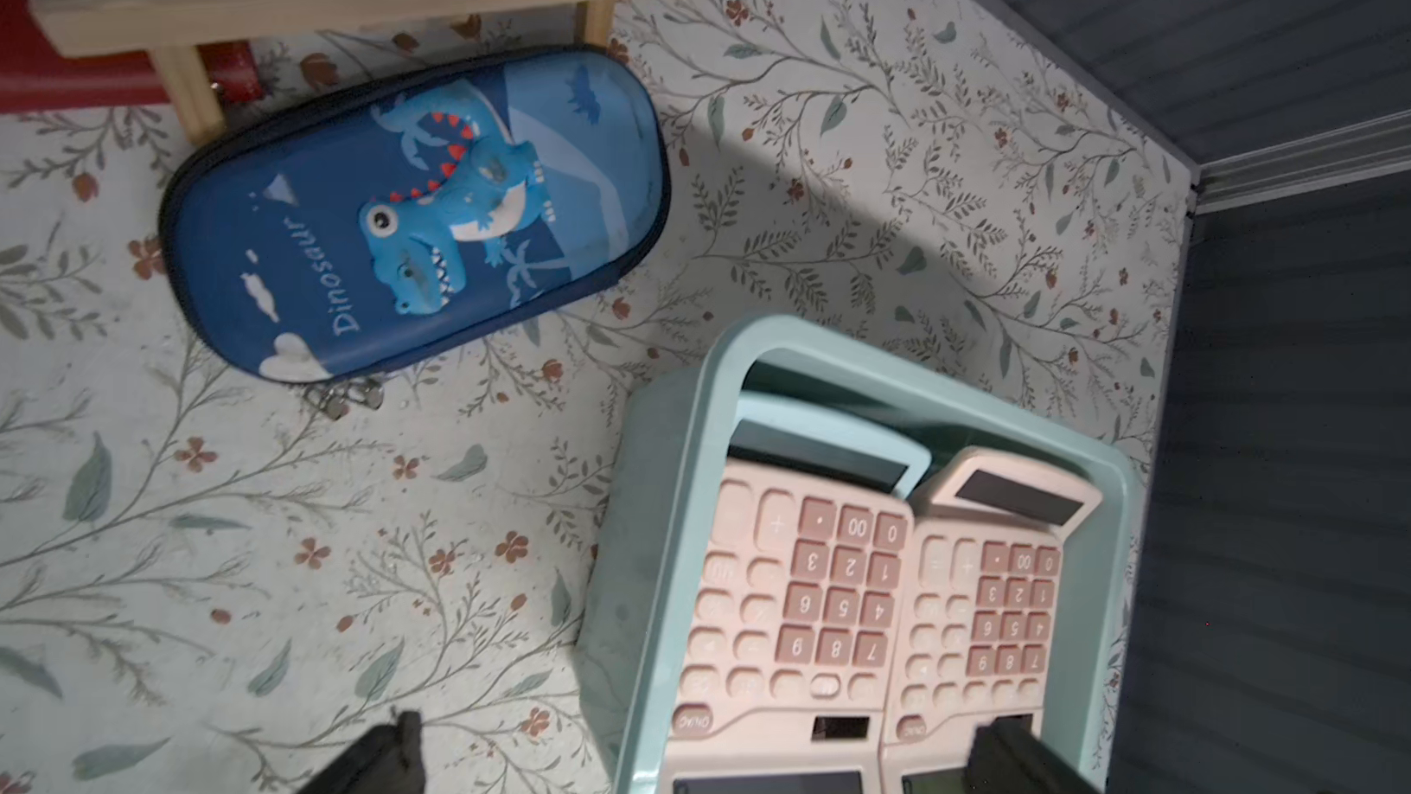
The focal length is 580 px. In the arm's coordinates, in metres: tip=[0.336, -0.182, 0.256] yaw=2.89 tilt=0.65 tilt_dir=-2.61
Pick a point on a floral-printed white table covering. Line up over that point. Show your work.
Floral-printed white table covering: pixel (177, 576)
Going straight down, the gripper lands at: (469, 514)
Gap right in the picture ≈ -0.121 m
Gap up in the picture ≈ -0.016 m
Picture right, in the arm's axes = (cos(yaw), sin(yaw)) = (cos(2.89), sin(2.89)) = (-0.969, 0.249)
Picture up, in the arm's axes = (-sin(yaw), cos(yaw)) = (-0.249, -0.969)
Move = gap right × picture right + gap up × picture up = -0.121 × (-0.969, 0.249) + (-0.016) × (-0.249, -0.969) = (0.121, -0.015) m
Goal = tip + move = (0.336, -0.182) + (0.121, -0.015) = (0.457, -0.197) m
Length of the move = √(0.121² + (-0.015)²) = 0.122 m
Already lined up (within 0.02 m)? 0.122 ≥ 0.02, so no
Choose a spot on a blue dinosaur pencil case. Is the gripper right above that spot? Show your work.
Blue dinosaur pencil case: pixel (442, 201)
Going straight down, the gripper lands at: (469, 514)
Gap right in the picture ≈ -0.016 m
Gap up in the picture ≈ 0.138 m
Picture right, in the arm's axes = (cos(yaw), sin(yaw)) = (cos(2.89), sin(2.89)) = (-0.969, 0.249)
Picture up, in the arm's axes = (-sin(yaw), cos(yaw)) = (-0.249, -0.969)
Move = gap right × picture right + gap up × picture up = -0.016 × (-0.969, 0.249) + 0.138 × (-0.249, -0.969) = (-0.019, -0.138) m
Goal = tip + move = (0.336, -0.182) + (-0.019, -0.138) = (0.317, -0.320) m
Length of the move = √((-0.019)² + (-0.138)²) = 0.139 m
Lined up (within 0.02 m)? 0.139 ≥ 0.02, so no
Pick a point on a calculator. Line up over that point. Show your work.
Calculator: pixel (1001, 507)
Going straight down, the gripper lands at: (469, 514)
Gap right in the picture ≈ 0.248 m
Gap up in the picture ≈ 0.002 m
Picture right, in the arm's axes = (cos(yaw), sin(yaw)) = (cos(2.89), sin(2.89)) = (-0.969, 0.249)
Picture up, in the arm's axes = (-sin(yaw), cos(yaw)) = (-0.249, -0.969)
Move = gap right × picture right + gap up × picture up = 0.248 × (-0.969, 0.249) + 0.002 × (-0.249, -0.969) = (-0.241, 0.060) m
Goal = tip + move = (0.336, -0.182) + (-0.241, 0.060) = (0.095, -0.122) m
Length of the move = √((-0.241)² + 0.060²) = 0.248 m
Already lined up (within 0.02 m)? 0.248 ≥ 0.02, so no
